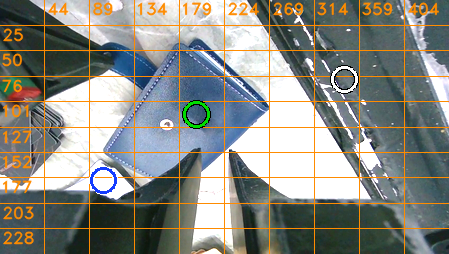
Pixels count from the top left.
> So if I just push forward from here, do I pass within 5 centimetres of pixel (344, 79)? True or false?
false
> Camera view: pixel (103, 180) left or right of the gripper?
left
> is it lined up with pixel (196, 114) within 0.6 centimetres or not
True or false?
false
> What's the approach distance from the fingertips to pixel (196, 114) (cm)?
3 centimetres
